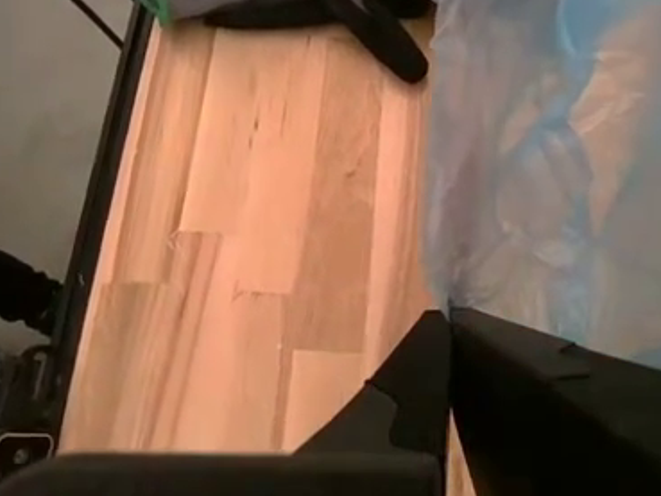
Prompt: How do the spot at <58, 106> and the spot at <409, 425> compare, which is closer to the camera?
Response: Looks like the spot at <409, 425>.

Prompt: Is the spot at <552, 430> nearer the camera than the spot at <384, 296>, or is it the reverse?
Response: the spot at <552, 430>

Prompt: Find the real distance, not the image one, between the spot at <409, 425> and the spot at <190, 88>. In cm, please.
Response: It's about 41.1 cm.

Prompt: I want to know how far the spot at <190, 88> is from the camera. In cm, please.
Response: Roughly 43.5 cm from the viewpoint.

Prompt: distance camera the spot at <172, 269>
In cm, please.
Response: Somewhere near 39.4 cm.

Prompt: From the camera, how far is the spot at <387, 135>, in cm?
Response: Depth: 39.4 cm.

